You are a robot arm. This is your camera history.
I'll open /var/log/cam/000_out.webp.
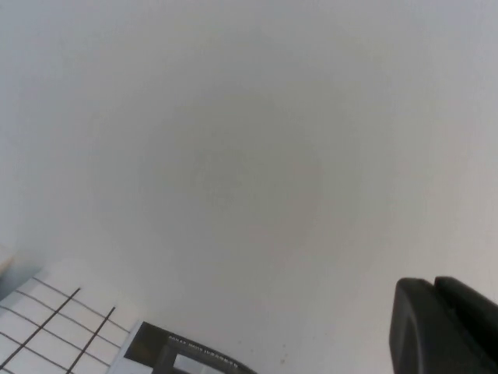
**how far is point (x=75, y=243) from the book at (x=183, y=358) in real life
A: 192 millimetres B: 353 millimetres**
A: 192 millimetres

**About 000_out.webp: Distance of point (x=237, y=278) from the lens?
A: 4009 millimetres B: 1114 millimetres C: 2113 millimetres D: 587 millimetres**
D: 587 millimetres

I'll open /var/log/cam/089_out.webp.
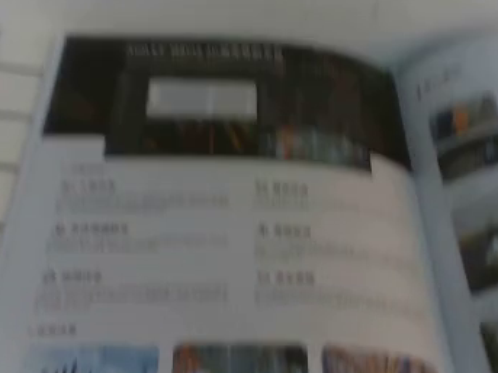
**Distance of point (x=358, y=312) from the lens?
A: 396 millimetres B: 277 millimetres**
A: 396 millimetres

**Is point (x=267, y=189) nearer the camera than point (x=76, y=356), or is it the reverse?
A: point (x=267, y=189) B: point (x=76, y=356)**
B: point (x=76, y=356)

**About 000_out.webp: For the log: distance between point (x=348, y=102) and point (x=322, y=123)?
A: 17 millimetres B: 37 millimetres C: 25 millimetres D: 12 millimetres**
B: 37 millimetres

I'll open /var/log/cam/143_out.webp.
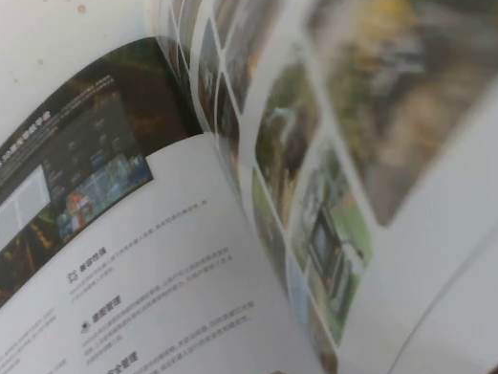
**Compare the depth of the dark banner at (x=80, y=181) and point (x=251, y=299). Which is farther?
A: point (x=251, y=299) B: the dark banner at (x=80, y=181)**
B: the dark banner at (x=80, y=181)

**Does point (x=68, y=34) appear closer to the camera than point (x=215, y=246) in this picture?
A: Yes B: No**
B: No

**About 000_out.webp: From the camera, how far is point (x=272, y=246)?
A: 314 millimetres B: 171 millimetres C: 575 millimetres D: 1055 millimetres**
C: 575 millimetres

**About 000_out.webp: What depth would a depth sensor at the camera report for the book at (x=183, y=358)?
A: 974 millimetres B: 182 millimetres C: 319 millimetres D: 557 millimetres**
D: 557 millimetres

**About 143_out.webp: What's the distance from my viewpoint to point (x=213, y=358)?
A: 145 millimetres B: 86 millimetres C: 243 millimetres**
C: 243 millimetres

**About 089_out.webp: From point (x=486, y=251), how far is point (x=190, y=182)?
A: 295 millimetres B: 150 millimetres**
B: 150 millimetres

